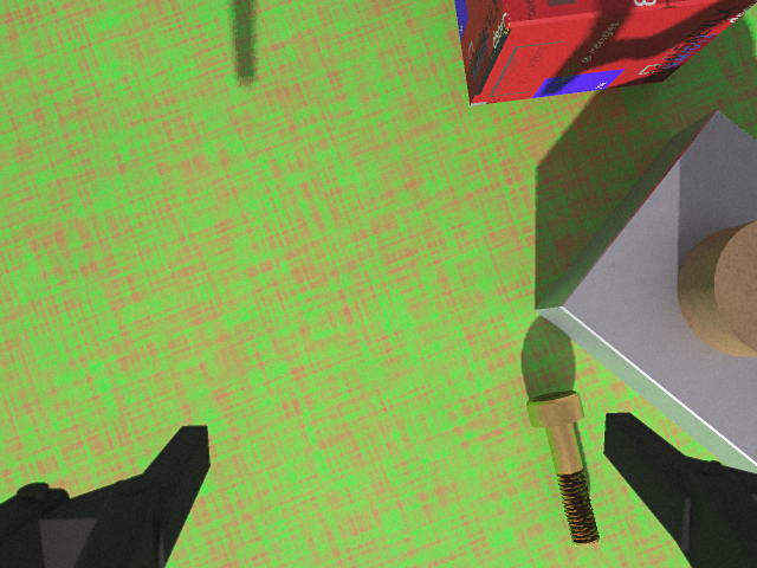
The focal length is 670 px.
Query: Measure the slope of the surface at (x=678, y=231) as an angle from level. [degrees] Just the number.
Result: 0
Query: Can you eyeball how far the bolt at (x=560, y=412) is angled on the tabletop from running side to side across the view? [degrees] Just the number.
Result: 78
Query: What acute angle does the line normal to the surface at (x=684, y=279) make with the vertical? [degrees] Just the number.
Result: 89
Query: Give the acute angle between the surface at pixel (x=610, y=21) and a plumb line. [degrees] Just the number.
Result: 0
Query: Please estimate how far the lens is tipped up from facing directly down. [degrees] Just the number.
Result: 4
